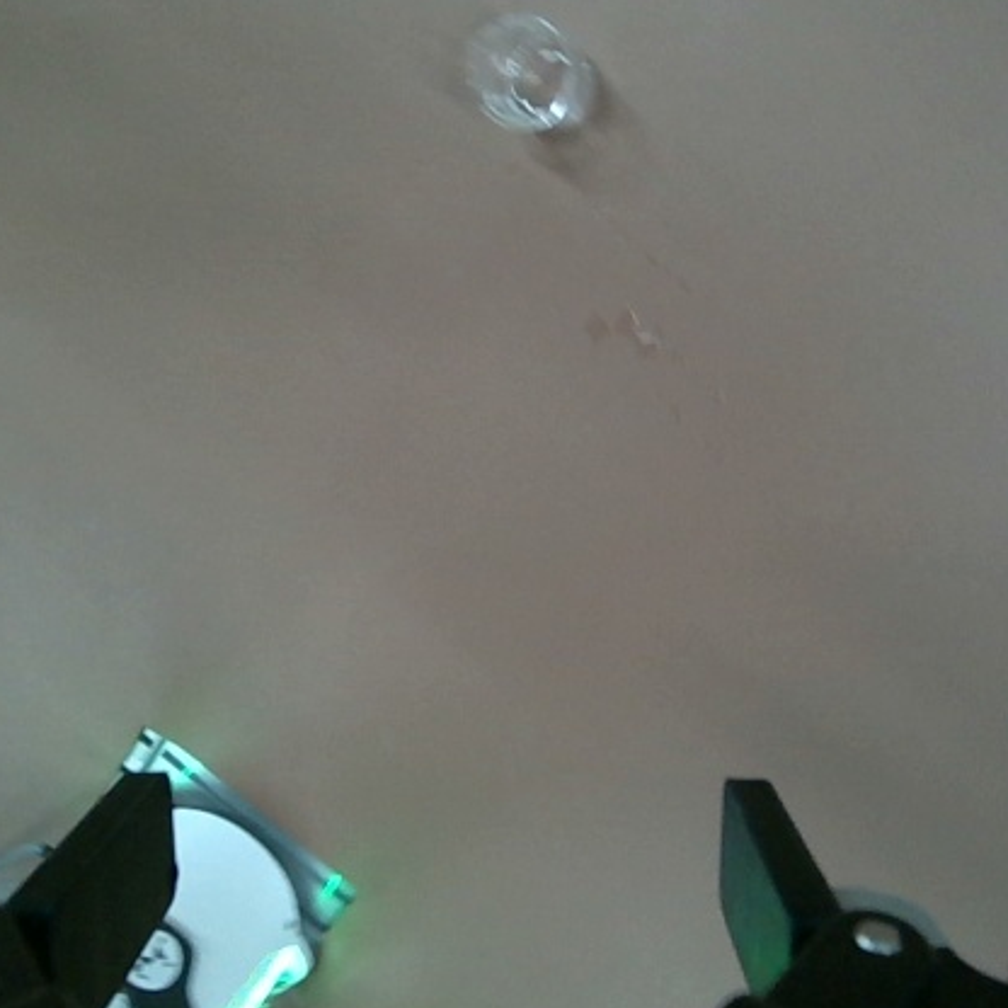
Input: Verify: width of the tumbler near (527, 73) > 10 cm? True or false?
Output: False
Input: The tumbler near (527, 73) — depth, in cm? A rough figure will do.
Output: 48
